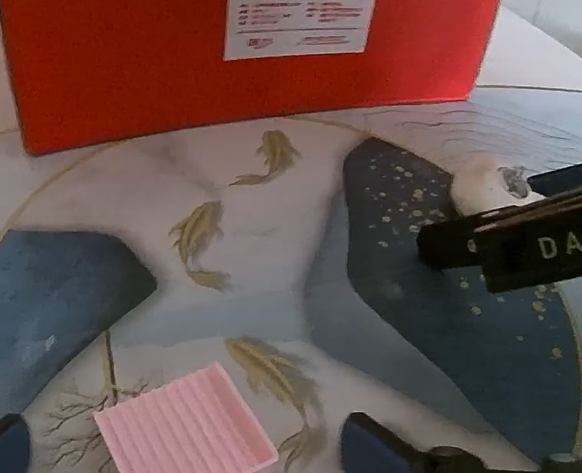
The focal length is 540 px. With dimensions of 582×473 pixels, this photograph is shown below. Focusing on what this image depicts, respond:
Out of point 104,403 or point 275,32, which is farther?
point 275,32

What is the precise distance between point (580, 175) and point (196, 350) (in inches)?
7.68

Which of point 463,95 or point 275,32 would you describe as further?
point 463,95

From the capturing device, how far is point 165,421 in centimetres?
14.7

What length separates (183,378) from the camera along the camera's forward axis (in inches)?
6.31

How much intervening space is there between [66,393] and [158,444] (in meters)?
0.04

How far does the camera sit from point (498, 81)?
15.30 inches

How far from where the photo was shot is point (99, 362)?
167 millimetres

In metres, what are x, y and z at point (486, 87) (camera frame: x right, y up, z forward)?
(0.149, 0.112, 0.374)

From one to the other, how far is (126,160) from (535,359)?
202 mm

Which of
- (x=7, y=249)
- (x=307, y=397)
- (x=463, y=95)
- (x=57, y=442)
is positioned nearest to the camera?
(x=57, y=442)

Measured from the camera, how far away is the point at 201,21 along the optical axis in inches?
9.11

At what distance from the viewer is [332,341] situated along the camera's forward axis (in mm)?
188

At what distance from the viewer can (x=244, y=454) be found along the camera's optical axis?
0.14 meters

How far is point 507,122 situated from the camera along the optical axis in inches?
13.31

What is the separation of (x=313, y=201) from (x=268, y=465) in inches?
5.18

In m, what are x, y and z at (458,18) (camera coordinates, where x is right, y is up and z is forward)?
(0.103, 0.129, 0.291)

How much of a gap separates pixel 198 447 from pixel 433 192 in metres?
0.18

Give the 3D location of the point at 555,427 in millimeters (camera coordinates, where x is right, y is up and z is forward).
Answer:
(101, -66, 174)

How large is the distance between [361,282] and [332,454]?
0.243 ft

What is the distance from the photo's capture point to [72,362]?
0.17 metres

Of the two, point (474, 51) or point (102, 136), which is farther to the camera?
point (474, 51)

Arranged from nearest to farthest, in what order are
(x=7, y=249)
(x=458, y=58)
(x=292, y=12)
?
(x=7, y=249) < (x=292, y=12) < (x=458, y=58)
